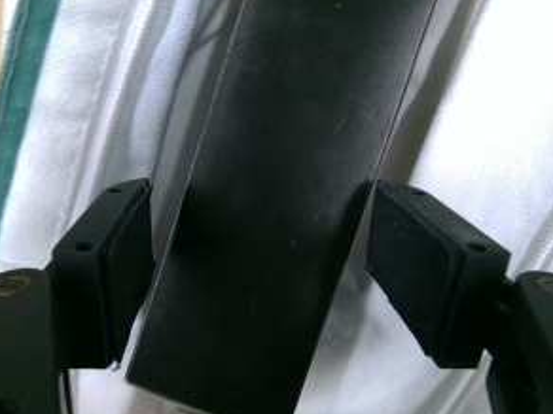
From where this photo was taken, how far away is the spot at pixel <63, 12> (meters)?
0.103 meters
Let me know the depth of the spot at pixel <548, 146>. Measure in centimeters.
13.7 centimeters
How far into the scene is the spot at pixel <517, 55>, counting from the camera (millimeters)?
135 millimeters
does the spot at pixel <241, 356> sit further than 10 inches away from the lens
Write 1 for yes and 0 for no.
0
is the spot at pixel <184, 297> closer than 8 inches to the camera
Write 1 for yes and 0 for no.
1
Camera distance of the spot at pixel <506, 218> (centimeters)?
14.0 centimeters
